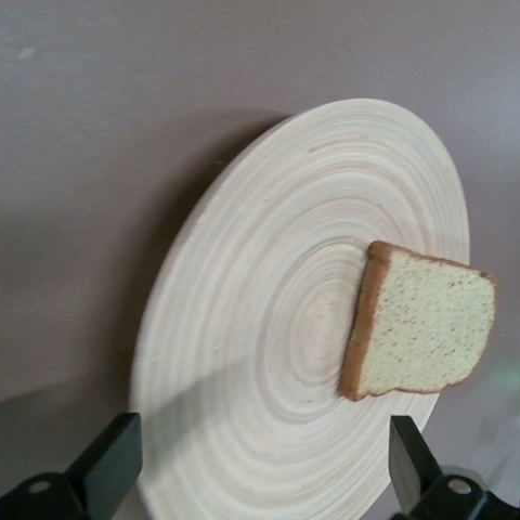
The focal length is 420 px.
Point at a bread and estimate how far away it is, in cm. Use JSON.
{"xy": [426, 308], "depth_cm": 31.9}
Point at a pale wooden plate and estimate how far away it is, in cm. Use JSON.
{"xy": [252, 438], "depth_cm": 25.2}
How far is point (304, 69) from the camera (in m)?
0.242
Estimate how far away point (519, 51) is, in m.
0.440
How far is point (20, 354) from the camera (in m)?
0.169
